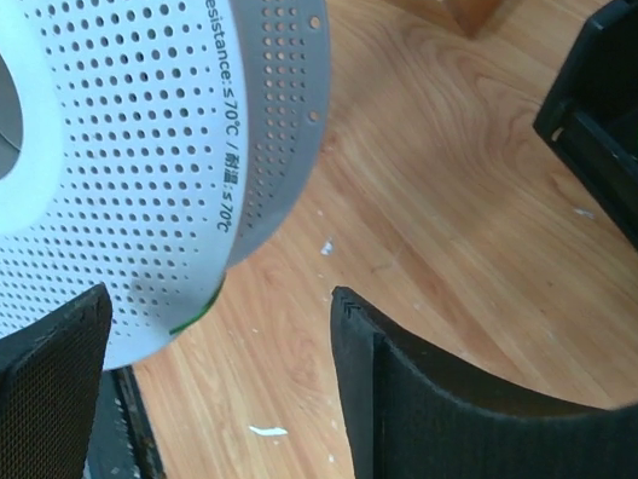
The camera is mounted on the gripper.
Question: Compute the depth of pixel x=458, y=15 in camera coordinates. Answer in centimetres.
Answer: Maybe 33.6 cm.

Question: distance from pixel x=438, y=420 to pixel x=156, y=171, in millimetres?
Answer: roughly 91 mm

